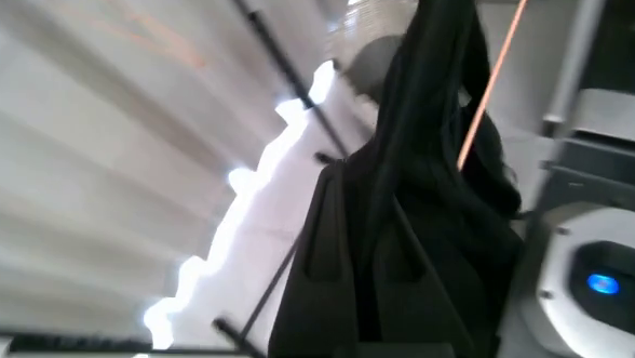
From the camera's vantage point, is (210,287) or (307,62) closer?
(210,287)

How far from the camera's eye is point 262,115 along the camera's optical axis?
1427 millimetres

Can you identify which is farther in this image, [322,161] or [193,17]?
[322,161]

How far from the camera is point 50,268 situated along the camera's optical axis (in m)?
1.010

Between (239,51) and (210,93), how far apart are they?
0.612 feet

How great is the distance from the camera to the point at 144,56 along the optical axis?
99.6 cm

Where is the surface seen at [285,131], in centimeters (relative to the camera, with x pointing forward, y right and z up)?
(152.4, -13.7, 20.5)

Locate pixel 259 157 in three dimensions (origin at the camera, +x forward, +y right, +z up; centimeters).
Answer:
(148.8, -24.3, 9.1)

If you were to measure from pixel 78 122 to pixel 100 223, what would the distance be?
320mm

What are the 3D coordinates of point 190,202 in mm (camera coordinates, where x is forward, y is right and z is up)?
(1296, -468, -88)

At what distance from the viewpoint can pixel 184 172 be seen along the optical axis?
1.229 m

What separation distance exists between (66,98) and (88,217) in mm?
353

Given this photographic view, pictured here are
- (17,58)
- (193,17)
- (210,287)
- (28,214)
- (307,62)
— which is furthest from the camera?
(307,62)

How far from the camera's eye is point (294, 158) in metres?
1.452

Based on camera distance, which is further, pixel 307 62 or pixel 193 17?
pixel 307 62

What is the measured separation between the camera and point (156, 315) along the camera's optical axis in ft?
4.375

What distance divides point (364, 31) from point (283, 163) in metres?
0.602

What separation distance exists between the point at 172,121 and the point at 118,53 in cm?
25.5

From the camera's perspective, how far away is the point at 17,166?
85.5 centimetres

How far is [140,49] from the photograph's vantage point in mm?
981

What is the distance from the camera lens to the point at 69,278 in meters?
1.064

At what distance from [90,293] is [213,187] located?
52.9 centimetres

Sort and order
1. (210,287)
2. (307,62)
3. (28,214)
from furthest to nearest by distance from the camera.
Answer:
(307,62) > (210,287) > (28,214)
